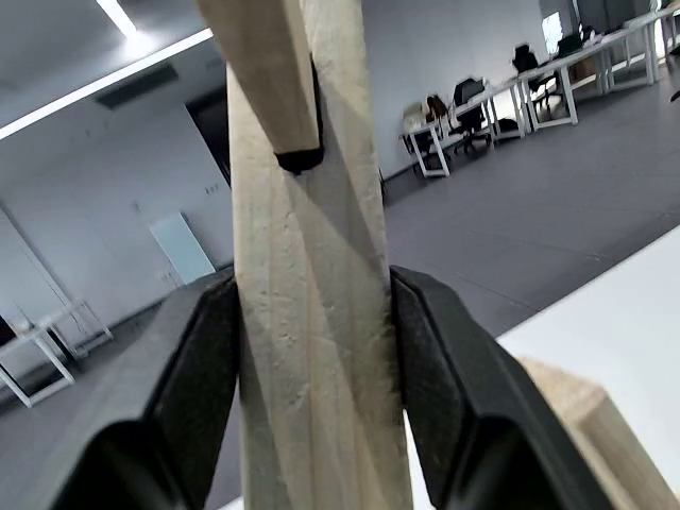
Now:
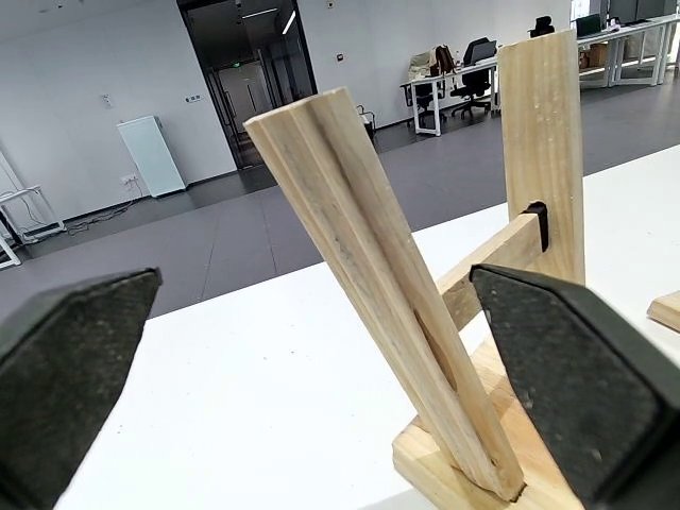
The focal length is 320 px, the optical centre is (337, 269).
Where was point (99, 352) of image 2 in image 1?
on the gripper
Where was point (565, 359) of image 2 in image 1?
on the gripper
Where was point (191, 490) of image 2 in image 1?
out of view
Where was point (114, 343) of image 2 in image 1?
on the gripper
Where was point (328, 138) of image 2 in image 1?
moved
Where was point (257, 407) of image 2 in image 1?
out of view
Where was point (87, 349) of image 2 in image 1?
on the gripper
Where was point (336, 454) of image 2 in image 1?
out of view
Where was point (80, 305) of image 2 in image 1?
on the gripper
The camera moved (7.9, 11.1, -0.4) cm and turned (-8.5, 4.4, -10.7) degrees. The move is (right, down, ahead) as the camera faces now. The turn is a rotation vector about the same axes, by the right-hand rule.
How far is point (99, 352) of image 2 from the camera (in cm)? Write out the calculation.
Same point in image 1: it moves with the camera, so can't triangulate
Depth: about 7.1 cm
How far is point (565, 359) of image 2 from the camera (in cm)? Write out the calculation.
Same point in image 1: it moves with the camera, so can't triangulate
Depth: about 6.2 cm
